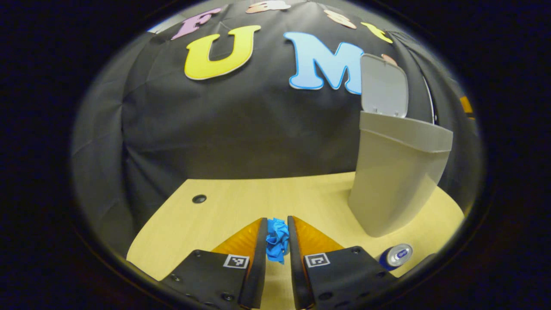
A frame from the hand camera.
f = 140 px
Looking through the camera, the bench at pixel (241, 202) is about 0.417m away.
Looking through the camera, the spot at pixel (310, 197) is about 0.427m away.
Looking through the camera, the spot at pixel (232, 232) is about 0.296m away.
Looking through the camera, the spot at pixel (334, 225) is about 0.303m away.
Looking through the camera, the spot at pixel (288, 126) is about 0.482m away.
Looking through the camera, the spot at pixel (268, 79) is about 0.417m away.
